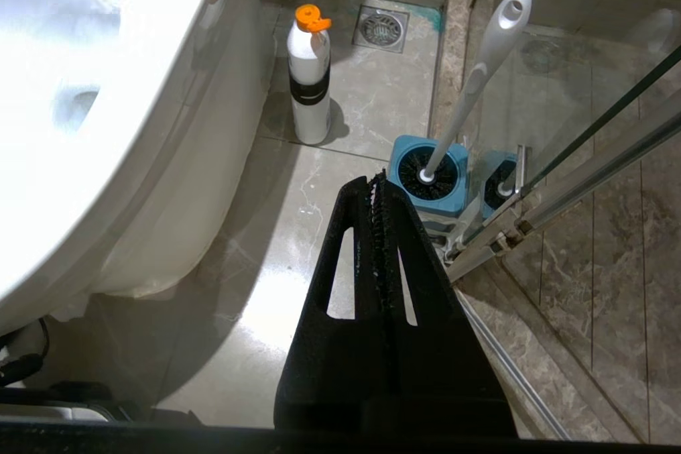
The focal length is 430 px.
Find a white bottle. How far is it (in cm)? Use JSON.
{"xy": [307, 37], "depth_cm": 53.3}
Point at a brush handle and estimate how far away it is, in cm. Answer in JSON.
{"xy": [509, 19], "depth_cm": 32.0}
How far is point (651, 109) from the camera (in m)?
0.227
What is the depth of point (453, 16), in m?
0.803
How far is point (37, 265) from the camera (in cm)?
28.1
